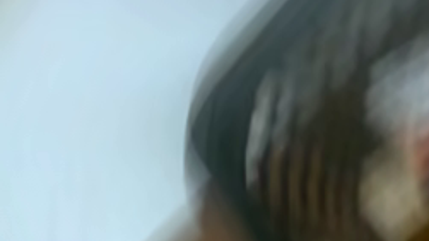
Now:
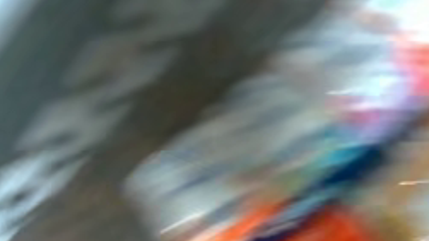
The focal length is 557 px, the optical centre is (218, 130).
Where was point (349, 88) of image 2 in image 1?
out of view
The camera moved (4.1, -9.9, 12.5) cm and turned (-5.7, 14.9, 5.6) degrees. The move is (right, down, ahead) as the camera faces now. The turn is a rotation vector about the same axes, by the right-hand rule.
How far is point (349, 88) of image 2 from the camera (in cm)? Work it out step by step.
Match in image 1: out of view, so can't triangulate
Depth: about 31.2 cm
